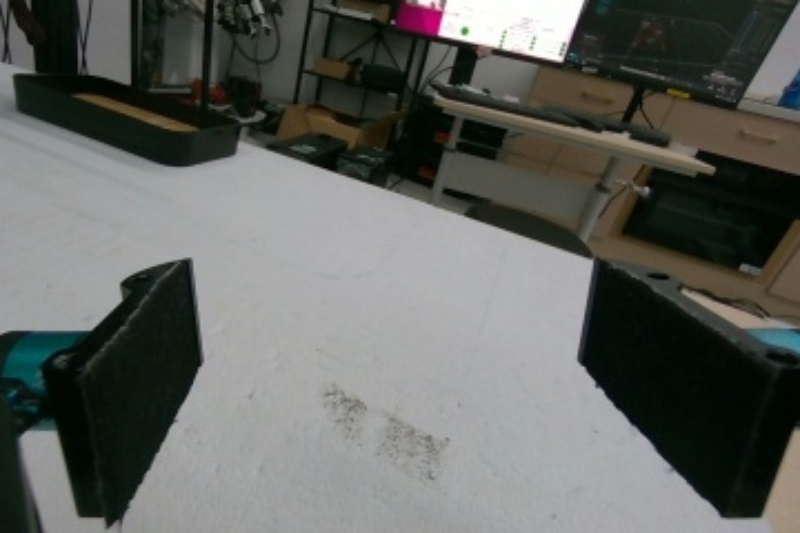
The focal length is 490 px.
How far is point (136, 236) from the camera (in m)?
0.28
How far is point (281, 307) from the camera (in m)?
0.24
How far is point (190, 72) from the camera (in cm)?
311.4
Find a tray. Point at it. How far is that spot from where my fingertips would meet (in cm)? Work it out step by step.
Where the fingertips would meet: at (377, 294), depth ≈ 11.2 cm
Tray: at (147, 125), depth ≈ 38.9 cm
Ahead = object depth − fingertip depth = 38.9 − 11.2 = 27.7 cm
Right of the fingertips ≈ -16.3 cm
Down from the fingertips ≈ -12.0 cm
Total distance = √(ahead² + right² + down²) = √(27.7² + (-16.3)² + (-12.0)²) = 34.3 cm
